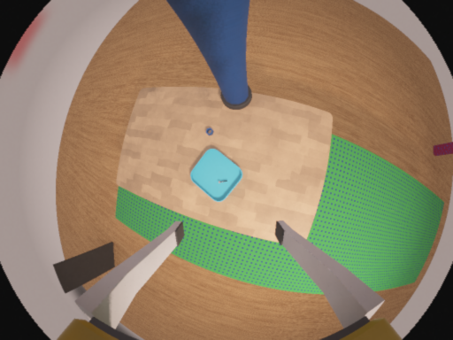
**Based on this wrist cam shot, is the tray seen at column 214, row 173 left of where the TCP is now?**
Yes

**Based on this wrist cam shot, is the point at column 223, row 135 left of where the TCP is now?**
Yes

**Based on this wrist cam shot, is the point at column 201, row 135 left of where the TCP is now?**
Yes

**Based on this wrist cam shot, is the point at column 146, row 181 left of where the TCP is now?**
Yes

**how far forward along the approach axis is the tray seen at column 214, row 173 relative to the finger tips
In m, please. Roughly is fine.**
0.27 metres

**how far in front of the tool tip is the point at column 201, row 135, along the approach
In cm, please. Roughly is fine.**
30 centimetres

